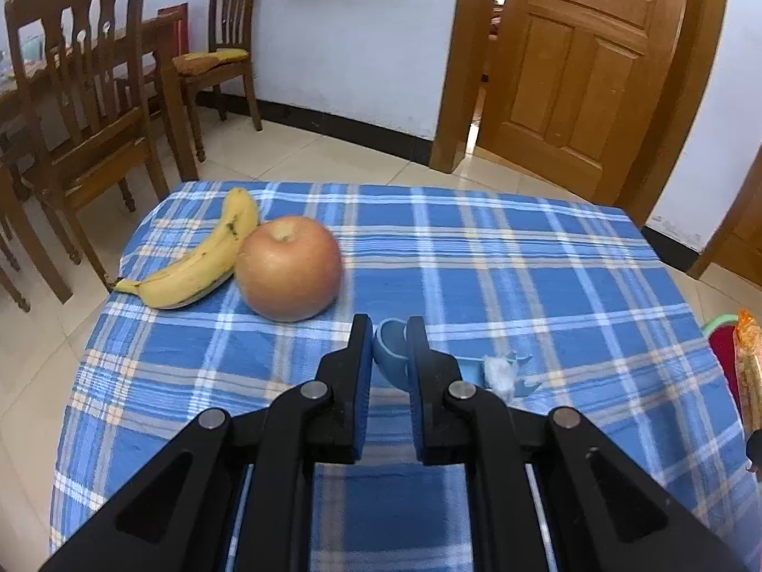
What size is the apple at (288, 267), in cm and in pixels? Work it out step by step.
True span ≈ 6.6 cm
Edge pixels: (273, 220), (305, 318)
Span in pixels = √((305 - 273)² + (318 - 220)²) = 103 px
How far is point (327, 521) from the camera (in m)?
0.13
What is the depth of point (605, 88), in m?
1.13
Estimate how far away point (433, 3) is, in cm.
103.8
